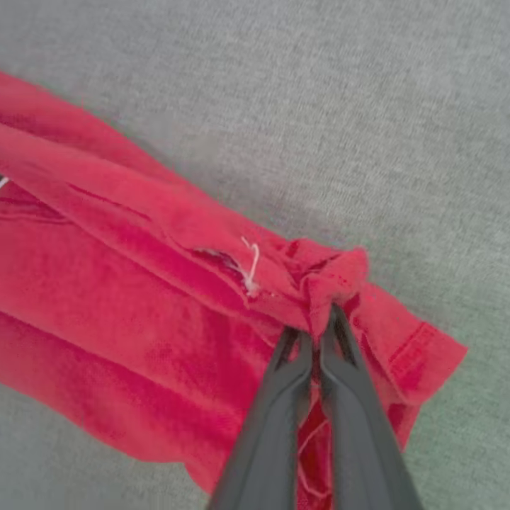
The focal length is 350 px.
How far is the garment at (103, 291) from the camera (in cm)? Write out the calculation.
Real size ≈ 11.5 cm
Endpoints: (47, 404), (165, 168)
Size in the image = √((165 − 47)² + (404 − 168)²) = 264 px
Distance = focal length × real size ÷ size in the image = 350 × 11.5 ÷ 264 = 15.2 cm
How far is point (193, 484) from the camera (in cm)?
15.1
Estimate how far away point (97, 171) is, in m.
0.137
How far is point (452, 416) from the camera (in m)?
0.133
